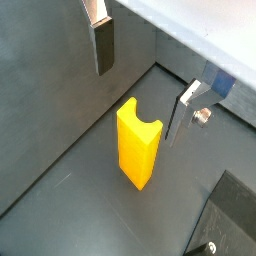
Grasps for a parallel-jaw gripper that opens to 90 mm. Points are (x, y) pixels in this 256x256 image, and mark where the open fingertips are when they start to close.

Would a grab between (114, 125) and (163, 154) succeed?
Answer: Yes

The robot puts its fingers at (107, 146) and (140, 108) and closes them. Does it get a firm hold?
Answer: Yes

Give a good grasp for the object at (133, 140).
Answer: [[108, 137], [166, 139]]

